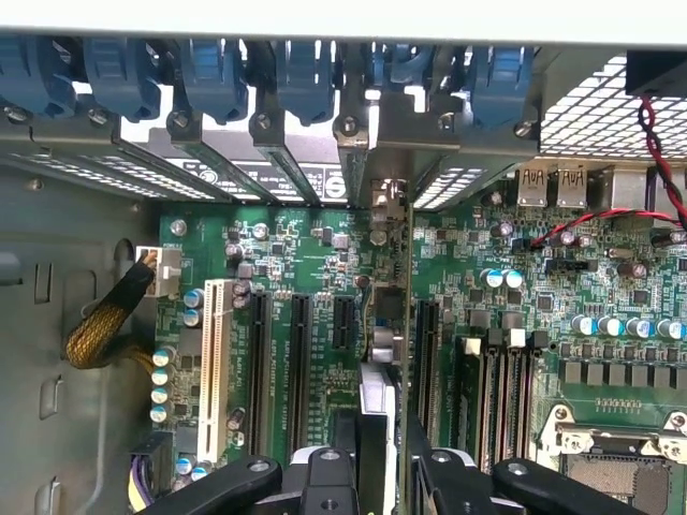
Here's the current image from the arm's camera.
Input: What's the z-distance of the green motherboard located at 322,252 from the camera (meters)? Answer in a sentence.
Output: The green motherboard located at 322,252 sits 0.212 m from the camera.
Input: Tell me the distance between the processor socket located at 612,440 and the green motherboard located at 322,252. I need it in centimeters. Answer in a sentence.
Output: The processor socket located at 612,440 and the green motherboard located at 322,252 sit about 16.8 cm from each other.
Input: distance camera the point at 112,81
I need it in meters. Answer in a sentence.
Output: Seen from the camera, the point at 112,81 lies at a depth of 0.090 m.
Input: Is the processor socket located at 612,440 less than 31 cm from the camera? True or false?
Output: true
